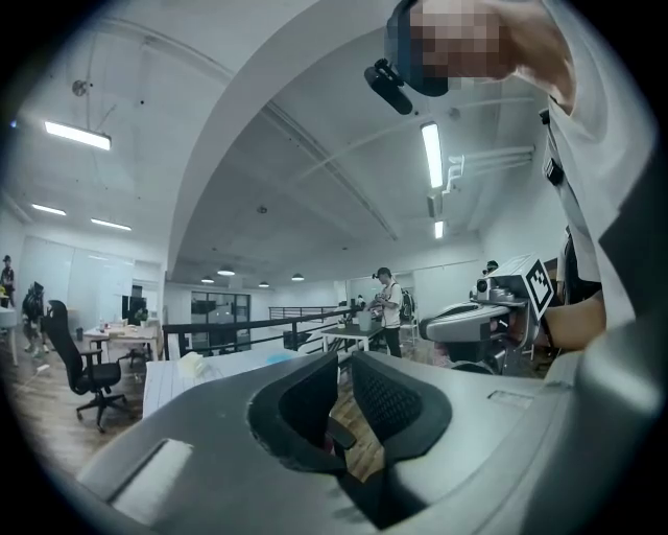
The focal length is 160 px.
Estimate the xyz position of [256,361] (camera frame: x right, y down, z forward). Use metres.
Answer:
(-0.669, 0.747, 1.106)

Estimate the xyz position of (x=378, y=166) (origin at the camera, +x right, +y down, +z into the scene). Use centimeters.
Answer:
(71.6, -183.6, 247.4)

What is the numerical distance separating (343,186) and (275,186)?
4.606 ft

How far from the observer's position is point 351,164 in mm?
2442

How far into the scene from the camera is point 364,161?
2.371 metres

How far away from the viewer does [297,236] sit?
524.8 cm

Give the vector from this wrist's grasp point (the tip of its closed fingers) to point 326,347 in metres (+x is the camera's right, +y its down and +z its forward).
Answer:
(-0.199, 1.199, 2.284)

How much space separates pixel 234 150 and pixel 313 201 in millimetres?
1957

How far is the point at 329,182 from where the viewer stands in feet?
9.652

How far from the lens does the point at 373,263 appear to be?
6.226m

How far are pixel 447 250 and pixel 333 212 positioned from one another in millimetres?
4036

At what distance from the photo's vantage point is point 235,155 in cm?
199.4

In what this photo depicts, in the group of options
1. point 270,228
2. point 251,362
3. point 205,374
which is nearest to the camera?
point 205,374

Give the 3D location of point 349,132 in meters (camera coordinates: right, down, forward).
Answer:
(0.156, -1.942, 1.809)

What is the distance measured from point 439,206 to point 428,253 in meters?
2.876

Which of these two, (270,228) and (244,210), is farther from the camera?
(270,228)

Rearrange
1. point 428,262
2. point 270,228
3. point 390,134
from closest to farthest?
point 390,134 < point 270,228 < point 428,262

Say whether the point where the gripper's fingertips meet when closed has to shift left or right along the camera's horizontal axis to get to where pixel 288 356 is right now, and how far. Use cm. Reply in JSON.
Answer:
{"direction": "left", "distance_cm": 43.1}

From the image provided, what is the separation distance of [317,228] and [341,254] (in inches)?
91.74

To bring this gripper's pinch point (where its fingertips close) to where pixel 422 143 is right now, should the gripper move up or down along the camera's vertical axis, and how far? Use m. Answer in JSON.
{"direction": "up", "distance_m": 2.010}

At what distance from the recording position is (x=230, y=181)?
250.7 centimetres

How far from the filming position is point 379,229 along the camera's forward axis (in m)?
5.085

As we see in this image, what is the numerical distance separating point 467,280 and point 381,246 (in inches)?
131.15

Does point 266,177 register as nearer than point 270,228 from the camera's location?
Yes

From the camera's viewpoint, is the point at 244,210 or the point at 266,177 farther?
the point at 244,210

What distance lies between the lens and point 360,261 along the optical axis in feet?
21.229

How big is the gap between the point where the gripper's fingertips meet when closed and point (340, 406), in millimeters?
2025
